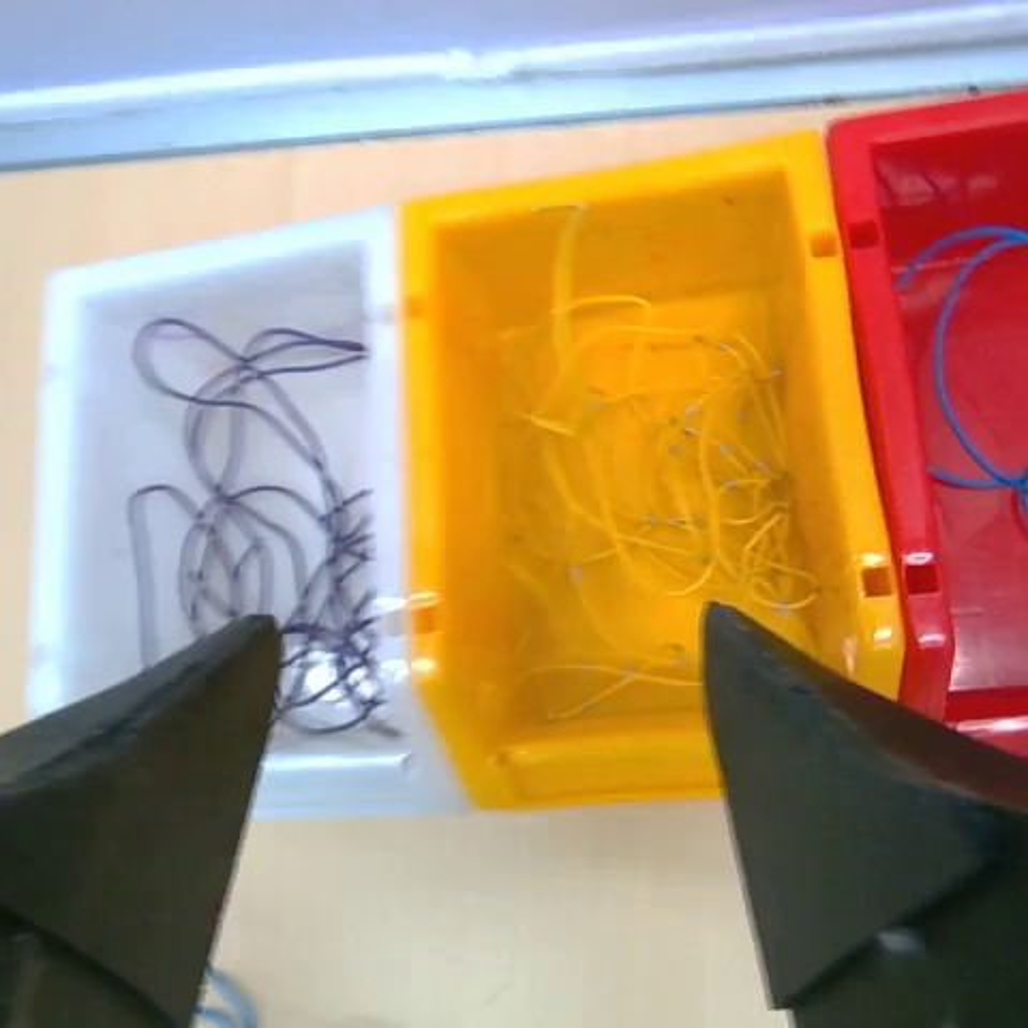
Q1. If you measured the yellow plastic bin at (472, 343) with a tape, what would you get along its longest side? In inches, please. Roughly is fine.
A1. About 7 in.

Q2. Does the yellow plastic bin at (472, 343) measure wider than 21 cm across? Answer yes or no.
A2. No.

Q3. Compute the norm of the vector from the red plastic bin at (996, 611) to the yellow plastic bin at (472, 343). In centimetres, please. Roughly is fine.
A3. About 18 cm.

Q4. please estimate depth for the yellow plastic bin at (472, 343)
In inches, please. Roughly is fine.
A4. About 10 in.

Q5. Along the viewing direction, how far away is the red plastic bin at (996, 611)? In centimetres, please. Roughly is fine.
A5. About 26 cm.

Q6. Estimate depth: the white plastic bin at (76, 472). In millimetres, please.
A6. About 253 mm.

